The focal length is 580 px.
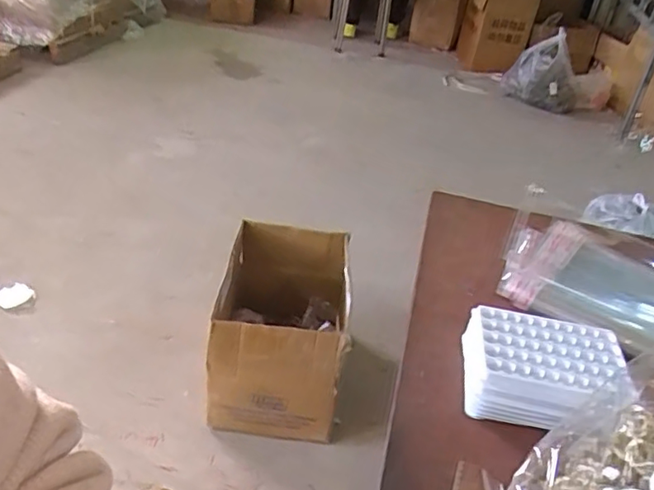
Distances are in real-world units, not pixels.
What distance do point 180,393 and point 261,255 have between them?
0.388 m

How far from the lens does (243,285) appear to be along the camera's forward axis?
153.1 cm

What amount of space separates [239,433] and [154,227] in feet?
2.967

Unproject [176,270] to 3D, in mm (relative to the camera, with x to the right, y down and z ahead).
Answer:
(-429, 72, 1659)

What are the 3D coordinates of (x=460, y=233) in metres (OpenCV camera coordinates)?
(0.163, -0.015, 0.711)

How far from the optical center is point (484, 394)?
1.501 ft

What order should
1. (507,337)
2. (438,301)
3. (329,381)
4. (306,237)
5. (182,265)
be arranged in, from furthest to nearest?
(182,265), (306,237), (329,381), (438,301), (507,337)

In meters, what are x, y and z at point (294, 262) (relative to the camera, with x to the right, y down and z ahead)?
(-0.082, 0.045, 1.463)

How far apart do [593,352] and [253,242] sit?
1067 millimetres

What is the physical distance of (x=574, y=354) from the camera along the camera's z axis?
49.9 centimetres

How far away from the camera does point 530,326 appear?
52.1cm

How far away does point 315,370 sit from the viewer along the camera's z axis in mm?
1137

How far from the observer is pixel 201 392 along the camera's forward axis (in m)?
1.323

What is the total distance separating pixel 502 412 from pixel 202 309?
3.720ft

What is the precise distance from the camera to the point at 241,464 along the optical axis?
1.211 m

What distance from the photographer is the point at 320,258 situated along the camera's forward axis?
4.691ft

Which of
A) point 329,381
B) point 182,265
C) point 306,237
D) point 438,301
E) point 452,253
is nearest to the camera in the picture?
point 438,301

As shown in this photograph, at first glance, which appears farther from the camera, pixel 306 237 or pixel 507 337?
pixel 306 237

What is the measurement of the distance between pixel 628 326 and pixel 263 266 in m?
1.041

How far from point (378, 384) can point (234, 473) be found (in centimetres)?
53.5

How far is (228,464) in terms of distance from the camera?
1.206m

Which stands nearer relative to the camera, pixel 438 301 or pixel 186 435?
pixel 438 301

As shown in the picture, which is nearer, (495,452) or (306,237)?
(495,452)
